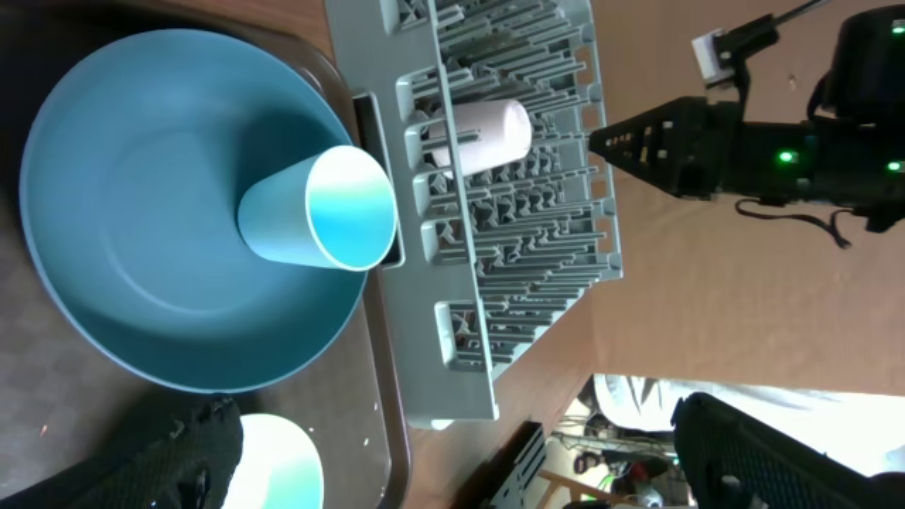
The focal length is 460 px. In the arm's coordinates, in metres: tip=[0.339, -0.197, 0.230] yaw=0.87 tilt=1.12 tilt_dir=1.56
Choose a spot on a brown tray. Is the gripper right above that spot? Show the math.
Brown tray: at (74, 398)
Going straight down, the gripper lands at: (39, 362)
Offset right in the picture ≈ 0.016 m
Offset up in the picture ≈ -0.019 m
Picture right, in the arm's axes = (cos(yaw), sin(yaw)) = (cos(0.87), sin(0.87)) = (0.645, 0.764)
Picture up, in the arm's axes = (-sin(yaw), cos(yaw)) = (-0.764, 0.645)
Move = offset right · picture right + offset up · picture up = 0.016 · (0.645, 0.764) + (-0.019) · (-0.764, 0.645) = (0.025, 0.000) m
New position = tip + move = (0.339, -0.197) + (0.025, 0.000) = (0.364, -0.197) m
Distance to move = √(0.025² + 0.000²) = 0.025 m
Lined up (within 0.02 m)? 0.025 ≥ 0.02, so no
